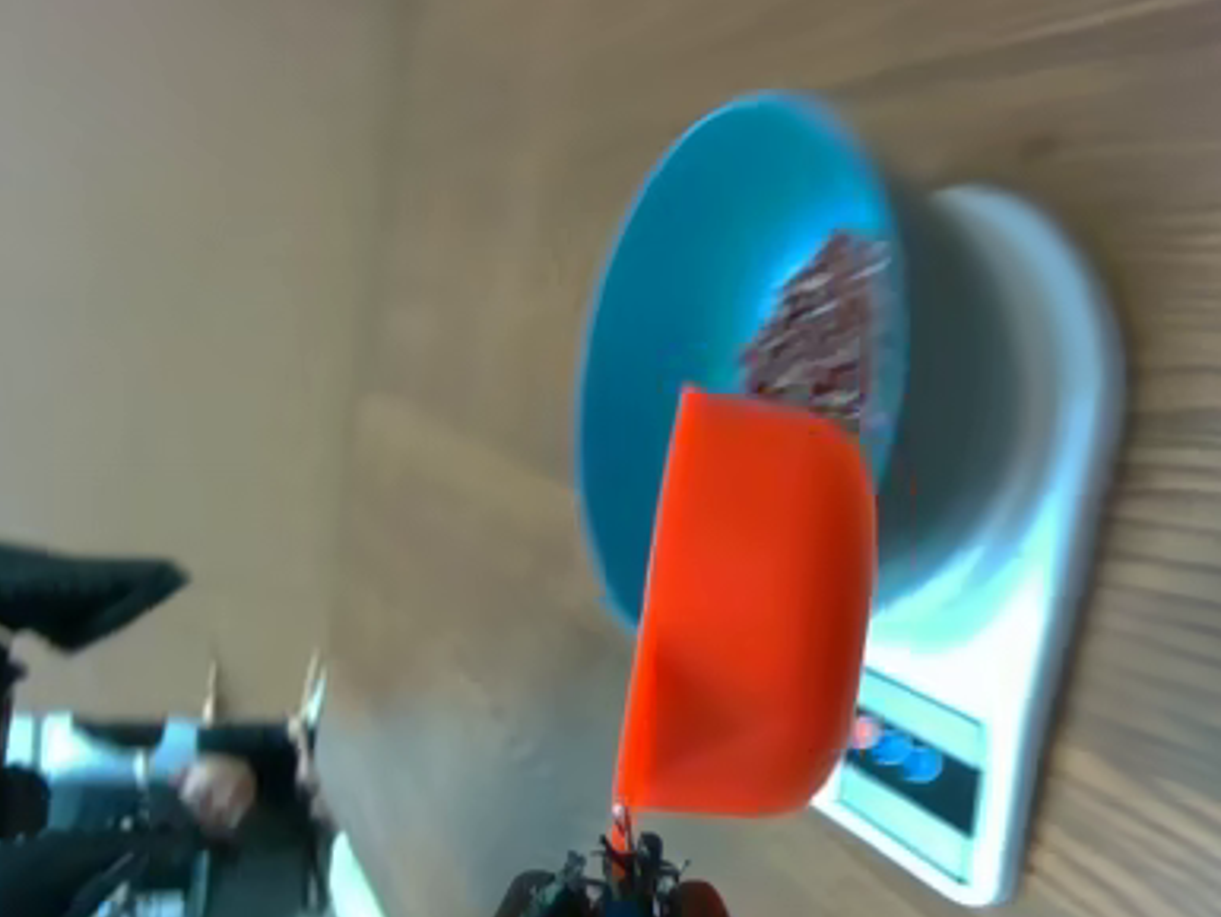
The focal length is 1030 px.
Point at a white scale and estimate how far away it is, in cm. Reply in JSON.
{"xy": [1013, 429], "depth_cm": 28.3}
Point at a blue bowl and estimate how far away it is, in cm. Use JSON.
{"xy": [765, 179], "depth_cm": 33.6}
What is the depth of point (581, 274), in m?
0.63
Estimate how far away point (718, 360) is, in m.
0.39
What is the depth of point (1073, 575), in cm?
29.7
